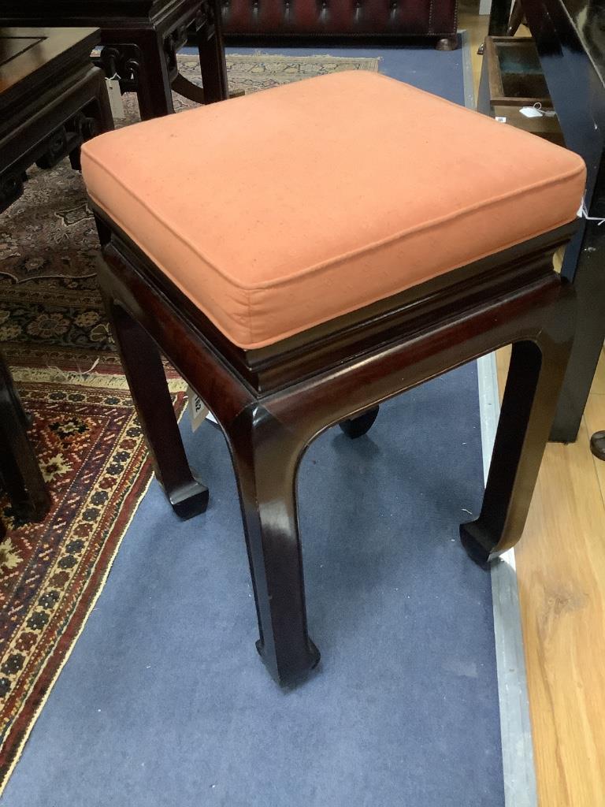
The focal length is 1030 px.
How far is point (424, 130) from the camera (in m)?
1.228
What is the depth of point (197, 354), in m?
1.172
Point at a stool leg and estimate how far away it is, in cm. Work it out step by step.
Pixel: (274, 541)
Edge pixels: (257, 406), (291, 682)
Size in pixels = √((291 - 257)² + (682 - 406)²) = 278 px
True size ≈ 32.4 cm
Depth = focal length × true size / size in pixels = 1030 × 32.4 / 278 = 120.0 cm
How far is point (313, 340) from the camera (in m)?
1.100
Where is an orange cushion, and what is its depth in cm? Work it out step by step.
Pixel: (324, 196)
Edge pixels: (102, 208), (582, 180)
Size in pixels = √((582 - 102)² + (208 - 180)²) = 481 px
True size ≈ 53.3 cm
Depth = focal length × true size / size in pixels = 1030 × 53.3 / 481 = 114.1 cm
